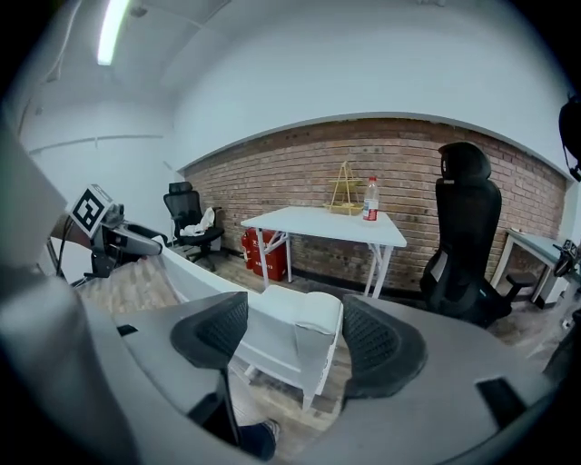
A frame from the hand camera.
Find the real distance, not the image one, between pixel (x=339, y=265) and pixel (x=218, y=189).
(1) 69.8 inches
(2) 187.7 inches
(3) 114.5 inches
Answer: 1
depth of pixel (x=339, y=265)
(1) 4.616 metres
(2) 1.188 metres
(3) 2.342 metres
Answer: 2
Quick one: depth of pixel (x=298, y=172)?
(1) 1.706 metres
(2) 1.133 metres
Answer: 2
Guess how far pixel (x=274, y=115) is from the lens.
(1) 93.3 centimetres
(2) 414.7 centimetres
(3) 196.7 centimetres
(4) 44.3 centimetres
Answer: 1
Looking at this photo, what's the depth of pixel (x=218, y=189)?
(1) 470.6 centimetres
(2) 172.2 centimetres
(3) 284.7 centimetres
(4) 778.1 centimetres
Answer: 2
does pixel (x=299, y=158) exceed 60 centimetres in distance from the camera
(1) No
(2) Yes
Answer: 2
